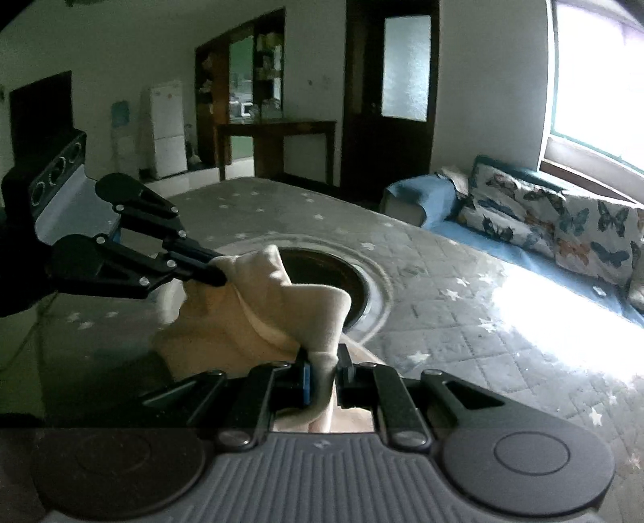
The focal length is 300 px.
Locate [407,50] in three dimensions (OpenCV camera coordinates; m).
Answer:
(0.701, -1.956, 1.929)

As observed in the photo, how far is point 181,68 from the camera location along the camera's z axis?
10.958 feet

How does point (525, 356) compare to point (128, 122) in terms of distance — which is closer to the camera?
point (525, 356)

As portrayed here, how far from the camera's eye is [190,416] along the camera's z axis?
0.063m

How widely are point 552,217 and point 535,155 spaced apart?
470mm

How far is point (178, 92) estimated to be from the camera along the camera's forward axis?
10.419ft

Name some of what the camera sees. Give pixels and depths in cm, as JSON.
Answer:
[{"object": "cream garment", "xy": [282, 306], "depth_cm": 15.5}, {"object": "bench", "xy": [463, 282], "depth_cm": 42.2}, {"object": "grey star-patterned worktop", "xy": [443, 282], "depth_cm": 42.1}]

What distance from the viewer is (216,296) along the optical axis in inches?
9.19

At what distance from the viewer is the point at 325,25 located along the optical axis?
1942mm

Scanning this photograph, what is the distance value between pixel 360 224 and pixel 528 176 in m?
1.479

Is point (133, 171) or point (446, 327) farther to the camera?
point (133, 171)

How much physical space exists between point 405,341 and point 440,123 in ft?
6.537

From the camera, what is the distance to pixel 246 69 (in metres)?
3.571

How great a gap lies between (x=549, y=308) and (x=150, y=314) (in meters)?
0.575

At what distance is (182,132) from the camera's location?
11.538 feet

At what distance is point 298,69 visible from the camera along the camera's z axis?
7.866 ft

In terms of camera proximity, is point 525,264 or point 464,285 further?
point 525,264

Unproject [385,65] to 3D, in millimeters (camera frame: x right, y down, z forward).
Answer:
(520, -1870, 2088)
